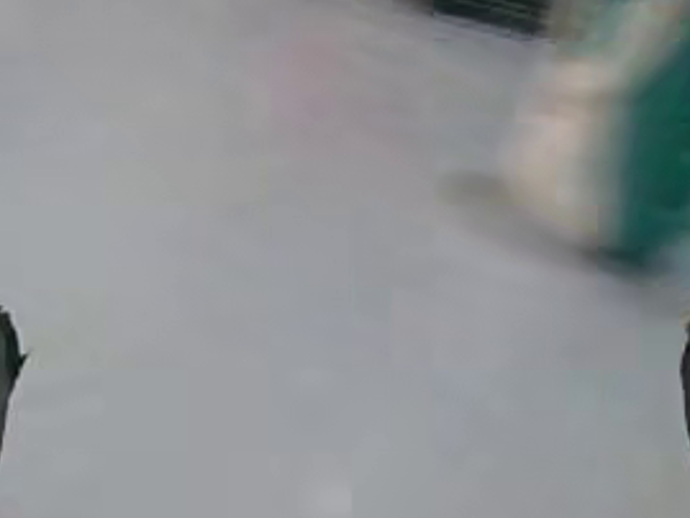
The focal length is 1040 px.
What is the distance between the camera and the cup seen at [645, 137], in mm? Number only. 369
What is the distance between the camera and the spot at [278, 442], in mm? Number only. 247
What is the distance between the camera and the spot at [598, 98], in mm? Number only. 377
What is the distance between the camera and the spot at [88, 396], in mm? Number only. 242
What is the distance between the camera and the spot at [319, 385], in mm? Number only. 275
